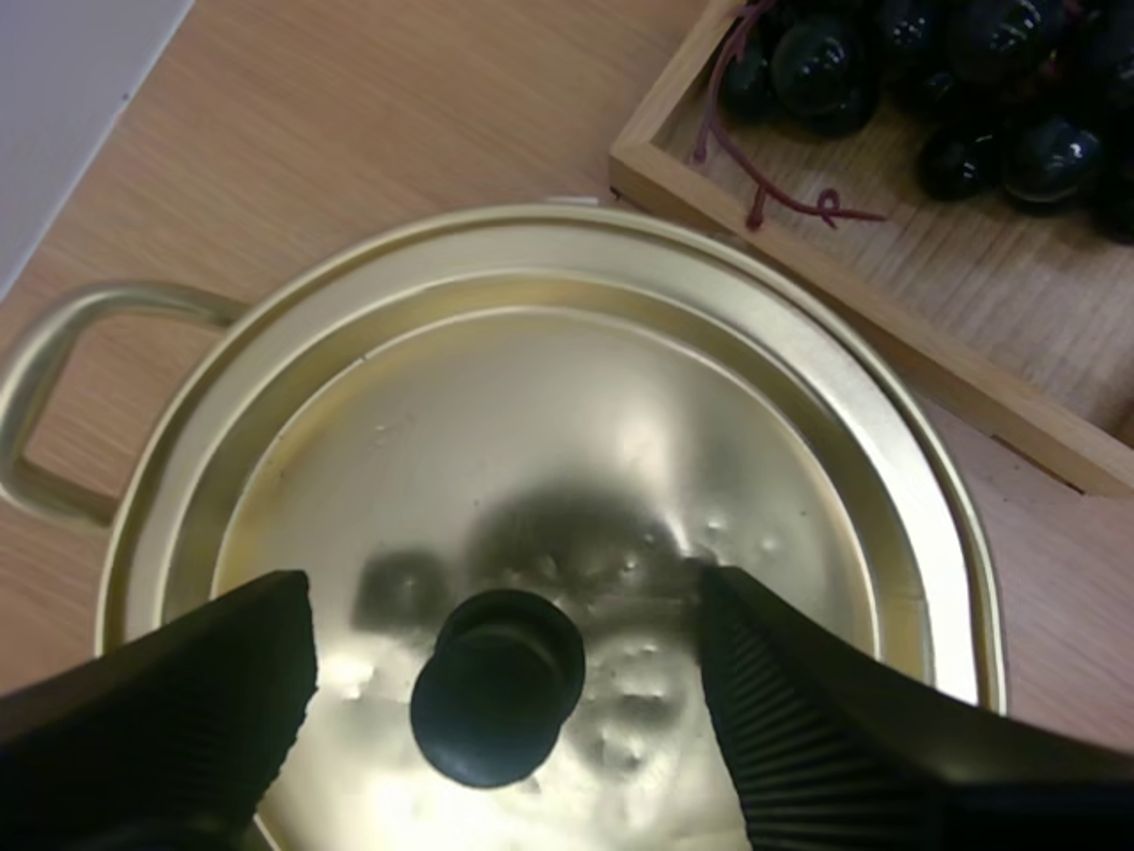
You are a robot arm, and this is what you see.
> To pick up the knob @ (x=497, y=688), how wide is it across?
Side to side, the width of the knob @ (x=497, y=688) is about 2.3 cm.
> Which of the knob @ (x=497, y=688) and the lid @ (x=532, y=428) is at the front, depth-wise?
Between the knob @ (x=497, y=688) and the lid @ (x=532, y=428), the one more in the foreground is the knob.
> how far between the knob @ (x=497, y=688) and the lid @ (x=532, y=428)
The Euclidean distance from the knob @ (x=497, y=688) to the lid @ (x=532, y=428) measures 5.0 cm.
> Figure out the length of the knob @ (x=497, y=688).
The overall length of the knob @ (x=497, y=688) works out to 3.4 cm.
